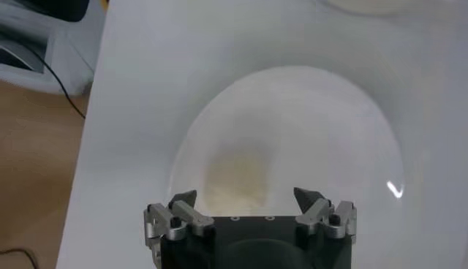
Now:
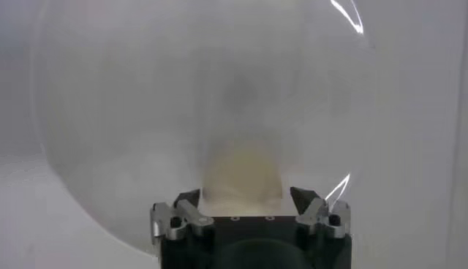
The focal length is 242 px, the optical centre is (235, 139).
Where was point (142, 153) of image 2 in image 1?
hidden
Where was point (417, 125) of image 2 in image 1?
[432, 237]
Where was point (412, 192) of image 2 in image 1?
out of view
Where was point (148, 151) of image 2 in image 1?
hidden
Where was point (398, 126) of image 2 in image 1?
[416, 235]
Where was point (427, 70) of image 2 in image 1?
[447, 194]
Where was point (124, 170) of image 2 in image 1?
hidden
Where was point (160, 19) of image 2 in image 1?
[257, 133]
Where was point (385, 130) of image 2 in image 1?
[404, 236]
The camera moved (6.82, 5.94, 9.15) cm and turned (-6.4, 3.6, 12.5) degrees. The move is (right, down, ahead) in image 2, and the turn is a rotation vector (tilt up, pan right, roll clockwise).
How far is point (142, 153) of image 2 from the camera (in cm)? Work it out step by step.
Match in image 1: hidden, so can't triangulate
Depth by eye ~ 21.5 cm
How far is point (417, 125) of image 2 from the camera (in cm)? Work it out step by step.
Match in image 1: (432, 237)
Lens distortion: small
Without the rotation = (432, 237) rotated by (6.4, -3.6, -12.5) degrees = (415, 164)
Shift in y = 164 - 125 = 39 px
Pixels from centre = 164 - 139 = 25 px
Depth = (focal length * move down - pixels from centre * move ahead) / shift = (242 * 5.94 - 25 * 9.15) / 39 = (1437.48 - 228.75) / 39 = 1208.73 / 39 = 31.0 cm
